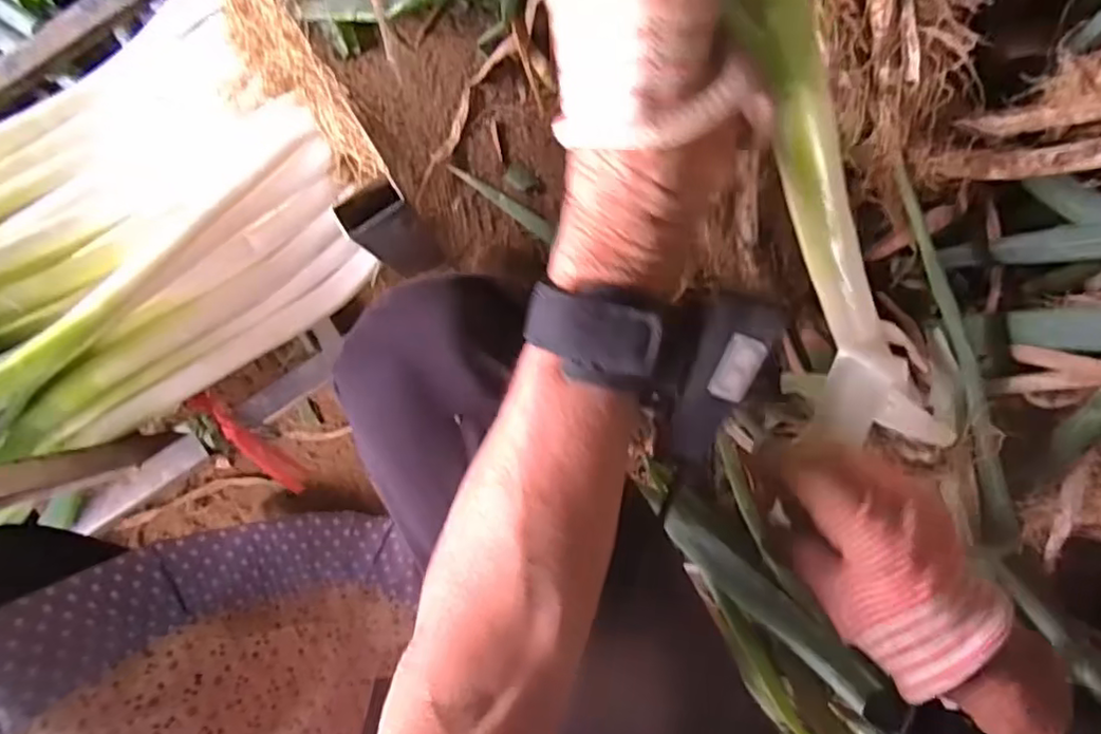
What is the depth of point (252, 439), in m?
0.56
